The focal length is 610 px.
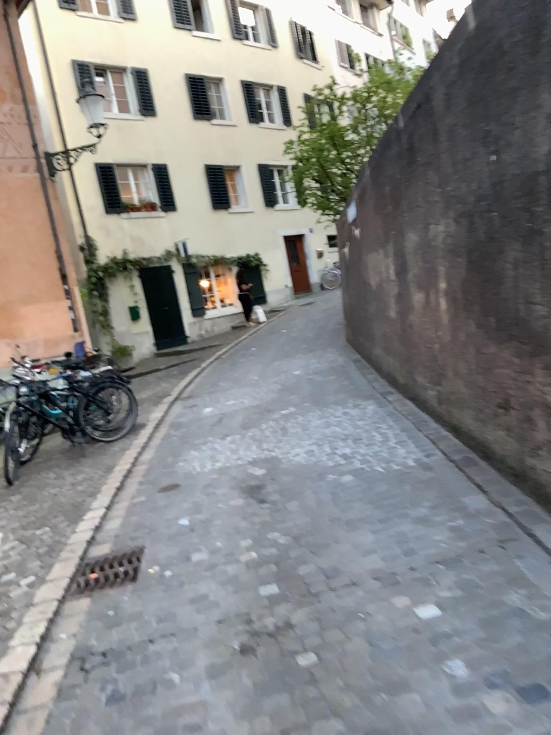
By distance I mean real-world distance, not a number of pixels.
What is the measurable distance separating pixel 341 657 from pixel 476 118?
2935 mm

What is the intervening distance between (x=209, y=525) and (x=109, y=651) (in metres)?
1.25

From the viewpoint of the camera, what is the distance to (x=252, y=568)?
10.4 feet

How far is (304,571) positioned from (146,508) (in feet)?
5.80

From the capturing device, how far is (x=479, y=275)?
148 inches

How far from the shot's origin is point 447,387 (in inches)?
183

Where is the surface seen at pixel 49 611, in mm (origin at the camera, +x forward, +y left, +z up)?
(3123, 1153, -1290)

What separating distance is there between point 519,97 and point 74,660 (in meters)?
3.28

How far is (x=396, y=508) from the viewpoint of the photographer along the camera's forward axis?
3523 millimetres

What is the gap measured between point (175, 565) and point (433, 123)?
11.5ft

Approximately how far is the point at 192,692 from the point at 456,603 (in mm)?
1095

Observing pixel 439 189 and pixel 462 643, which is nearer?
pixel 462 643

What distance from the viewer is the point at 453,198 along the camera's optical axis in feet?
13.4

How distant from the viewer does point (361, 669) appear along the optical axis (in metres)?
2.21

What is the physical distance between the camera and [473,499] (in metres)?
3.40

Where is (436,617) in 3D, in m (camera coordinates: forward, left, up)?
(2.41, -0.64, -1.02)

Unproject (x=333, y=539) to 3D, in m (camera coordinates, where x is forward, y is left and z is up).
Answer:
(3.30, -0.32, -0.97)

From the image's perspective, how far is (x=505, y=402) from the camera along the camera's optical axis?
11.6 ft

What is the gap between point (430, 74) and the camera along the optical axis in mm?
4441
